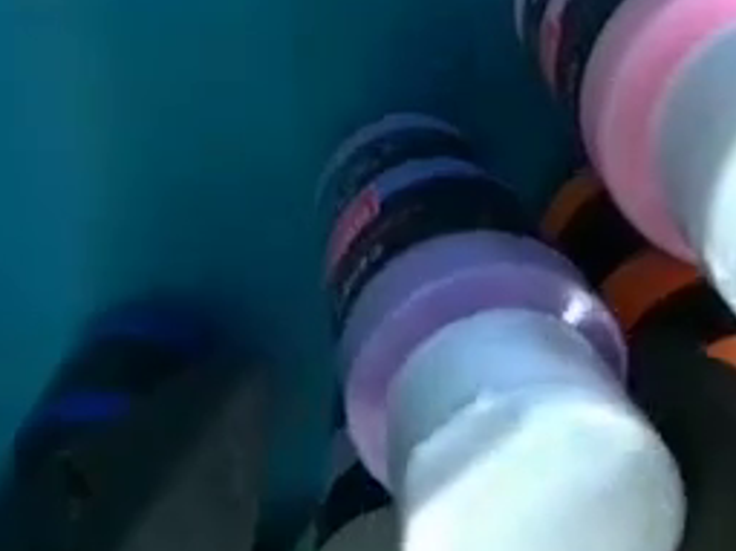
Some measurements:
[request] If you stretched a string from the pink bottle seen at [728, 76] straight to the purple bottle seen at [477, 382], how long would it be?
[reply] 0.036 meters.
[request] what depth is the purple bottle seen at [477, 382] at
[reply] 0.082 meters.
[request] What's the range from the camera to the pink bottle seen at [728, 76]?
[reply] 0.083 meters.
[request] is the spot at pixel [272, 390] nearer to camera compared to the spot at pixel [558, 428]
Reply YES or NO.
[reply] NO.
